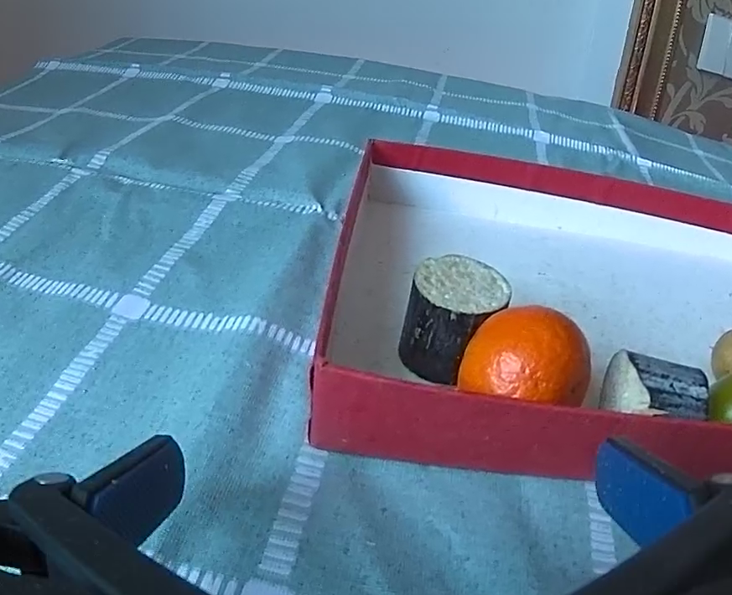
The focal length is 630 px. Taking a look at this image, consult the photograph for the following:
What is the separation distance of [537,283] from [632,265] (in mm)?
66

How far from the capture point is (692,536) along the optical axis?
0.246 feet

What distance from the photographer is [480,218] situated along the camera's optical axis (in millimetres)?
323

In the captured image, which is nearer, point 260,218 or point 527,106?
point 260,218

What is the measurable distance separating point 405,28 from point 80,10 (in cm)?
45.1

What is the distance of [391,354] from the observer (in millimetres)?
221

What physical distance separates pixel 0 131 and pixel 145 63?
21.6 cm

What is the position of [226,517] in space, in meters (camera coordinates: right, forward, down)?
(-0.037, 0.156, 0.058)

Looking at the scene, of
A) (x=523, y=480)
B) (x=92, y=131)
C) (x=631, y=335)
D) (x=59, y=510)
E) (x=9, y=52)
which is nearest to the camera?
(x=59, y=510)

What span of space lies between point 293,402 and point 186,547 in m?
0.064

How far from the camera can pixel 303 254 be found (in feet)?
0.900

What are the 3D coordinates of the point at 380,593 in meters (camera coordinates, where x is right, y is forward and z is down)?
(0.003, 0.143, 0.074)

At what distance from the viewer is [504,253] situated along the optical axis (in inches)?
11.53

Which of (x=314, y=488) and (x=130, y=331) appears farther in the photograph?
(x=130, y=331)

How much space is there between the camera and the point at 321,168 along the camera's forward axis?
358 millimetres

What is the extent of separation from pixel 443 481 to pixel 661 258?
0.677 feet

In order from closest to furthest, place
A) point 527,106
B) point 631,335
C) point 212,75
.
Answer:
1. point 631,335
2. point 212,75
3. point 527,106

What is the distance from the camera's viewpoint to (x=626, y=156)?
1.516 feet

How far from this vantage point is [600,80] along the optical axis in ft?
2.656

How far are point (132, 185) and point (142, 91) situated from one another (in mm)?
184

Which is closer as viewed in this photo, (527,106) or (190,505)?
(190,505)

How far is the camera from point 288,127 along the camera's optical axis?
1.360ft

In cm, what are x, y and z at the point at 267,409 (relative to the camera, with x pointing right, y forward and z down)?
(-3.1, 19.3, 3.5)
